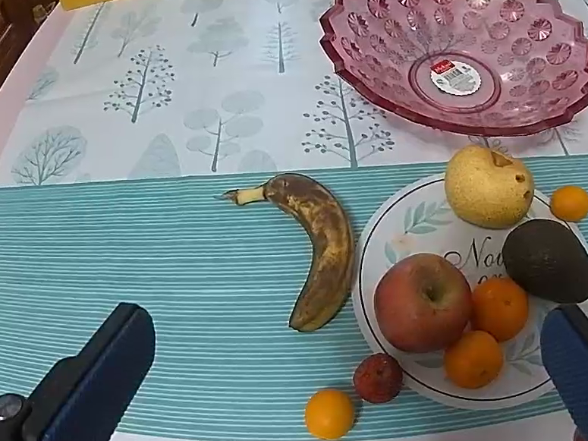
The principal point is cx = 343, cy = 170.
Measured from the camera, what are the coordinates of the yellow pear along x right, y down, z forward? Please use centimetres.
[10.9, 0.8, 33.3]
xyz of the dark avocado relative to the camera, in centimetres, axes x right, y down, z forward.
[14.6, 5.8, 31.2]
What are the coordinates, in centimetres, of the brown banana in a camera-centered frame with axes x right, y down, z forward?
[-3.6, 1.4, 36.8]
